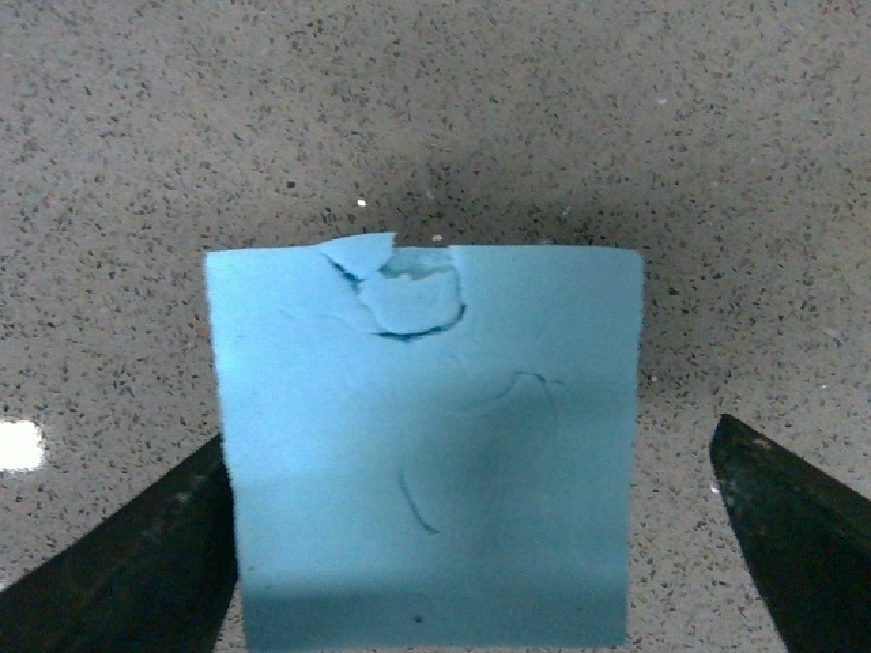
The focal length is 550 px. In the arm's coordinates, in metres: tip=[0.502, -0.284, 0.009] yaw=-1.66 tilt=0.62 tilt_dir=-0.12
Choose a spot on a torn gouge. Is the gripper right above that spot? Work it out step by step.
Torn gouge: at (410, 293)
Spot straight below the gripper: (489, 432)
Error right in the picture ≈ -0.016 m
Error up in the picture ≈ 0.021 m
Picture right, in the arm's axes = (cos(yaw), sin(yaw)) = (cos(-1.66), sin(-1.66)) = (-0.089, -0.996)
Picture up, in the arm's axes = (-sin(yaw), cos(yaw)) = (0.996, -0.089)
Move = error right × picture right + error up × picture up = -0.016 × (-0.089, -0.996) + 0.021 × (0.996, -0.089) = (0.022, 0.014) m
New position = tip + move = (0.502, -0.284) + (0.022, 0.014) = (0.524, -0.270) m
Length of the move = √(0.022² + 0.014²) = 0.026 m
Lined up (within 0.02 m)? 0.026 ≥ 0.02, so no
